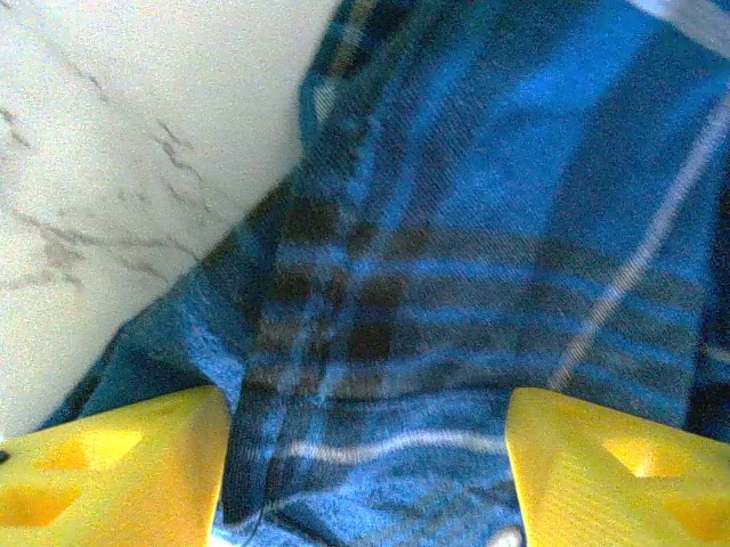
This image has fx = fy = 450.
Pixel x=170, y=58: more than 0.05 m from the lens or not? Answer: yes
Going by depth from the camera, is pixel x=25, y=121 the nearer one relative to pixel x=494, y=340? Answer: yes
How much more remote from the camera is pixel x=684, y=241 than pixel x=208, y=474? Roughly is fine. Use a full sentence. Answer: The range offset of pixel x=684, y=241 beyond pixel x=208, y=474 is 0.03 m.
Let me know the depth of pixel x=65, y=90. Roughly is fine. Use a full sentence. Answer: Pixel x=65, y=90 lies at roughly 0.07 m from the camera.
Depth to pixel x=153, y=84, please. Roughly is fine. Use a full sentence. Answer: Pixel x=153, y=84 is at a depth of 0.08 m.
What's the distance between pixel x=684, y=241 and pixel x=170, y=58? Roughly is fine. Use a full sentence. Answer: The actual distance between pixel x=684, y=241 and pixel x=170, y=58 is close to 0.12 m.
